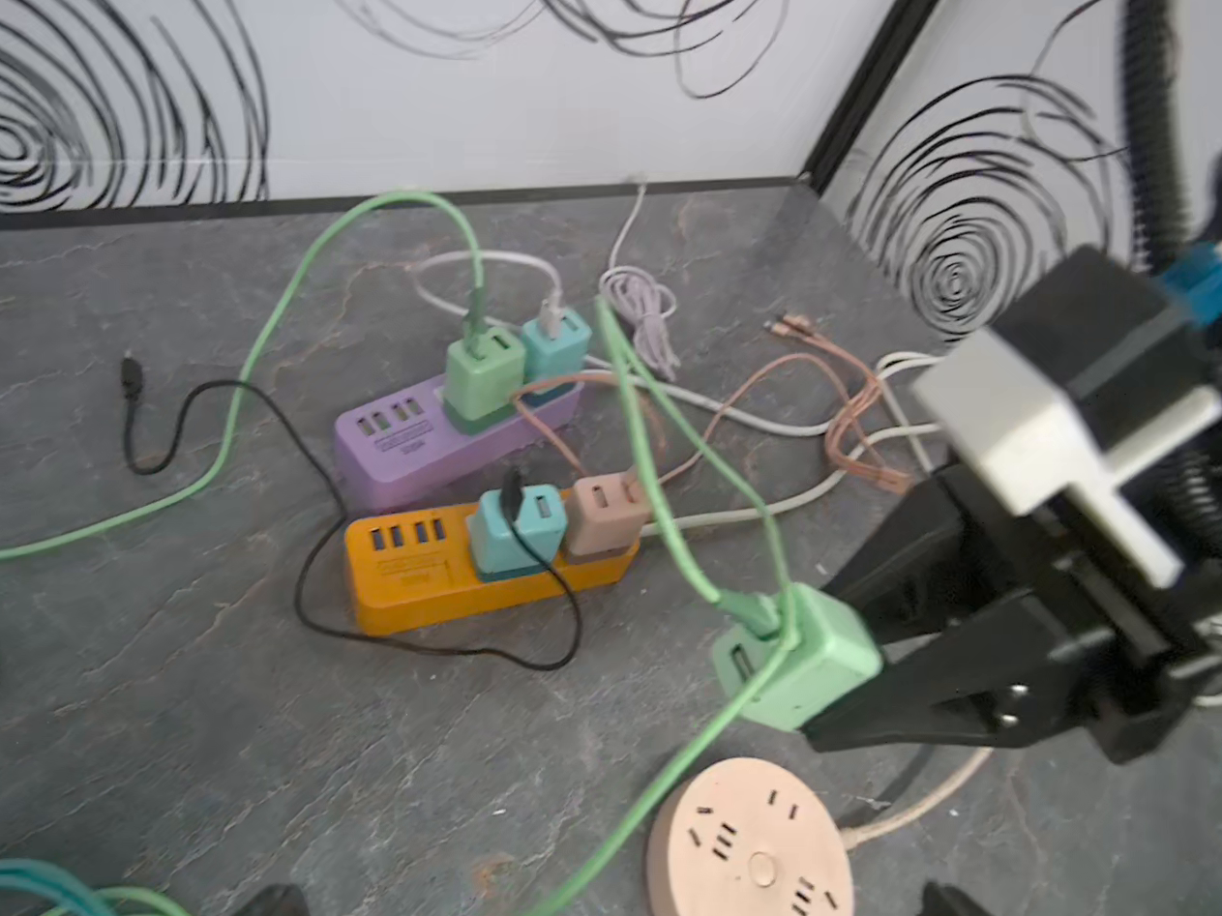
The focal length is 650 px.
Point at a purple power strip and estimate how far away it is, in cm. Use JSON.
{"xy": [402, 451], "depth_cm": 36.1}
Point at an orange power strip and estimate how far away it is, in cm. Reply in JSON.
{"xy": [416, 584], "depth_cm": 32.6}
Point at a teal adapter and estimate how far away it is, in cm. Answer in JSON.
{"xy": [835, 661], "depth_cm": 19.1}
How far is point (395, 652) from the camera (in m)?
0.338
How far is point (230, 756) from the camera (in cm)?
29.0
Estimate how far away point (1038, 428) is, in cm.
13.7
